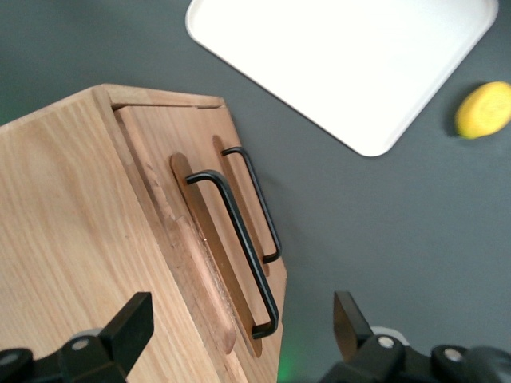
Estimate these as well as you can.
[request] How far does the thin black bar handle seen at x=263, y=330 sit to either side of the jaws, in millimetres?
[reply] 13 right
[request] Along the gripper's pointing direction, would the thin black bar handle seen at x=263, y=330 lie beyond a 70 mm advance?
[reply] Yes
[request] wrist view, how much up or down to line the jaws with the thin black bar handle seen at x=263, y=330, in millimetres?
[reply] 96 down
